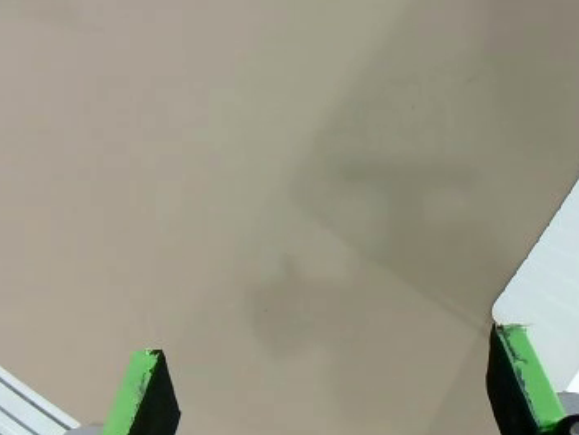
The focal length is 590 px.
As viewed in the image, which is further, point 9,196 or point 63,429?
point 63,429

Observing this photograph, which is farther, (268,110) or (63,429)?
(63,429)

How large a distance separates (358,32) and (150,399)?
10.89 inches

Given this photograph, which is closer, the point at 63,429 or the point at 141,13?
the point at 141,13

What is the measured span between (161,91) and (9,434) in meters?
0.402

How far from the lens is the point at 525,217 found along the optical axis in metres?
0.358

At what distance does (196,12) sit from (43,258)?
0.607ft

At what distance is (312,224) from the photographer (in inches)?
14.21

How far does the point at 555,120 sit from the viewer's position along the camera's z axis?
1.145 ft

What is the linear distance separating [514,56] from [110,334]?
1.030 feet

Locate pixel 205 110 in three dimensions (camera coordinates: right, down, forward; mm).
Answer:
(-51, -64, 353)

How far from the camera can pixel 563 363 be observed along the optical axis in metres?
0.240

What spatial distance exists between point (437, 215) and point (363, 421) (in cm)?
14.4

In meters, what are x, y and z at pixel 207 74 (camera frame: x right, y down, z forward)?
(-0.050, -0.086, 0.350)

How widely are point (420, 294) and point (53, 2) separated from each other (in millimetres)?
301

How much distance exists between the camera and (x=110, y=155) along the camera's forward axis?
35.7 centimetres

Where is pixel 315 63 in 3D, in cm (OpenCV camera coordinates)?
(1.5, -9.2, 34.8)

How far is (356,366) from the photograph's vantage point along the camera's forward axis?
0.373 meters

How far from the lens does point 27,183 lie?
0.361 m

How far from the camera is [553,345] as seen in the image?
26.1 centimetres

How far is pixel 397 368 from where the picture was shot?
372 mm
